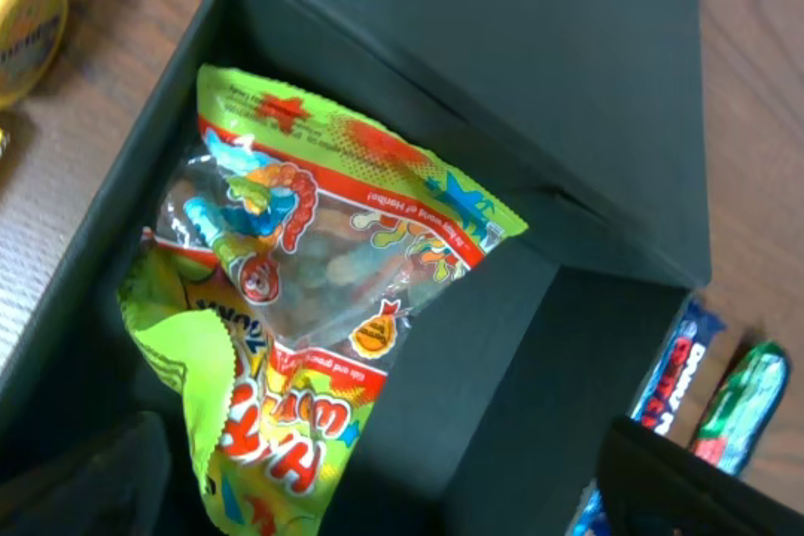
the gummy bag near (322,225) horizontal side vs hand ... Left
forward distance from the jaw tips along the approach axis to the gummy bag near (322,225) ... 3.8 in
